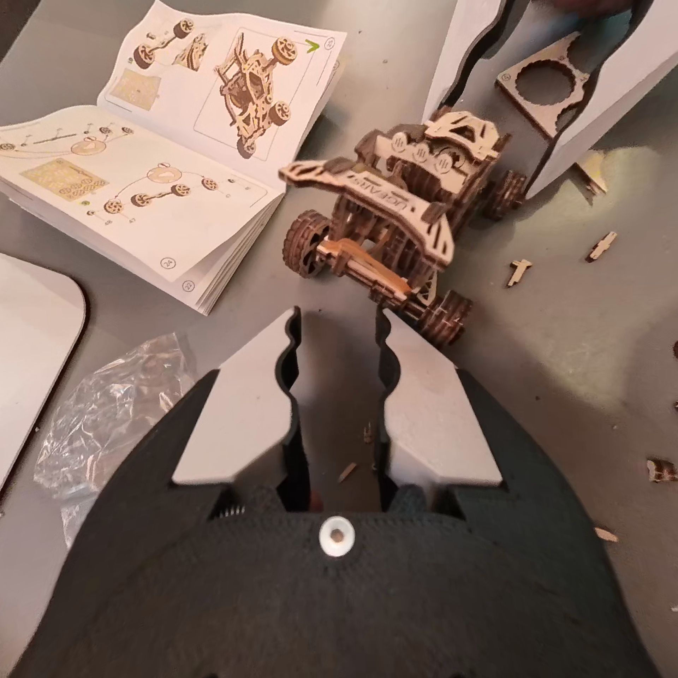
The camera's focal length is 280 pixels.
Operator: Camera-to-surface at <265, 182> range, in centimeters? Roughly is fine.
Robot: The surface at <265, 182> sits about 17 centimeters away.
Operator: How far from the camera would you say the open instruction booklet at <154, 154> is, in centimeters? Roughly is fine.
Robot: Approximately 17 centimeters.
Operator: How far back from the lens is the white board at <33, 348>, in centimeters? Roughly is fine.
Robot: Maybe 17 centimeters.
Operator: Is the gap between the camera and the wooden model car at <396, 220> smaller than 20 centimeters? Write 1 for yes and 0 for no.
Robot: 1
Operator: Which of the surface at <664, 144> and the surface at <666, 673> is the camera farther from?
Robot: The surface at <664, 144> lies farther out.
